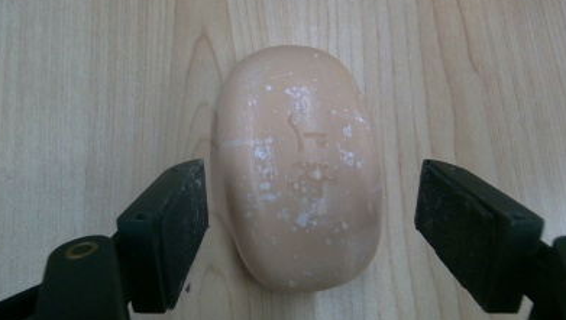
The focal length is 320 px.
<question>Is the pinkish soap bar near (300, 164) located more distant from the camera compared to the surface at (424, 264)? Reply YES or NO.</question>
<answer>NO.</answer>
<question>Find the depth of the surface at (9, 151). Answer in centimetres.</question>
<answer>12.0 cm.</answer>
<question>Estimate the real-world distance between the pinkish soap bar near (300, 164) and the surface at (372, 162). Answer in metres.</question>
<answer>0.027 m.</answer>
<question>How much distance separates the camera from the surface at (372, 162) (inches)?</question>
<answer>4.3 in.</answer>
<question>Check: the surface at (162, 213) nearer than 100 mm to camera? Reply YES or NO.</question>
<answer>YES.</answer>
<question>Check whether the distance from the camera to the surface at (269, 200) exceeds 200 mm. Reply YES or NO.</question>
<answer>NO.</answer>
